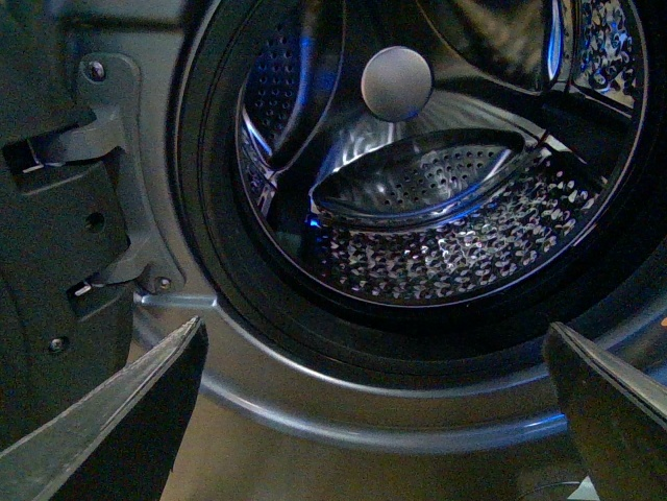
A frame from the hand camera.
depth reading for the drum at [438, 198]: 29.1 inches
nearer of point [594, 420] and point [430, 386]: point [594, 420]
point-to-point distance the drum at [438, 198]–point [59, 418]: 28.5 inches
